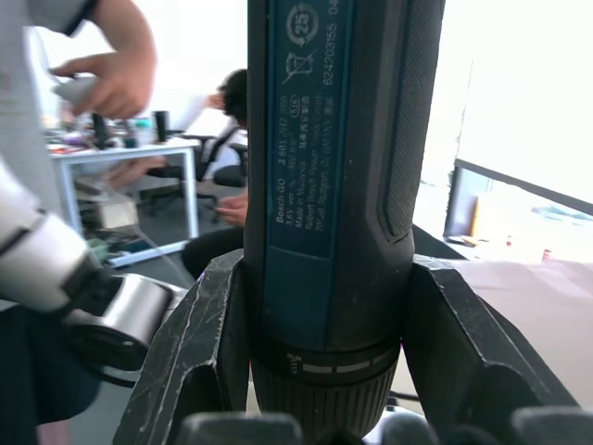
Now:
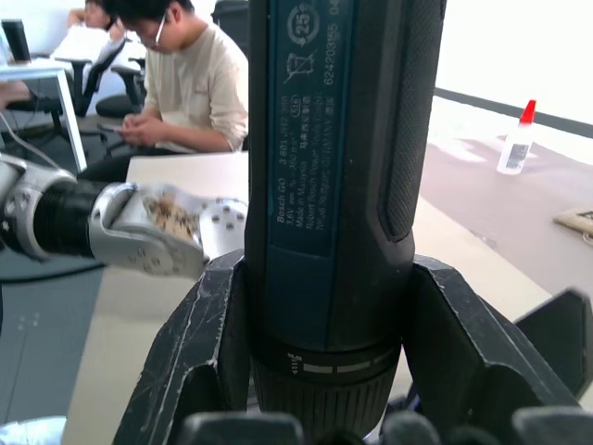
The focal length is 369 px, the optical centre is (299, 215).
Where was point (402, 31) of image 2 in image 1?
on the gripper
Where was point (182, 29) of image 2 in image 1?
hidden
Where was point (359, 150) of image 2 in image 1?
on the gripper
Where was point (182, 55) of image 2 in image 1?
hidden
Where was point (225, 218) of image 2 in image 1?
hidden
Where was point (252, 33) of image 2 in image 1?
on the gripper
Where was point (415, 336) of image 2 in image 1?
on the gripper
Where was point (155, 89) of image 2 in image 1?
hidden
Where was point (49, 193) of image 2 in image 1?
moved
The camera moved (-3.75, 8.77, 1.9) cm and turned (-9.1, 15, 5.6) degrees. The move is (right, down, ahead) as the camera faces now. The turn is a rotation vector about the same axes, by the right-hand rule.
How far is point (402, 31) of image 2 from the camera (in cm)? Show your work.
Same point in image 1: it moves with the camera, so can't triangulate
Depth by eye ≈ 5.9 cm
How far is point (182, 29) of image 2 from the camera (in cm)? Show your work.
Same point in image 1: hidden, so can't triangulate
Depth by eye ≈ 108.8 cm
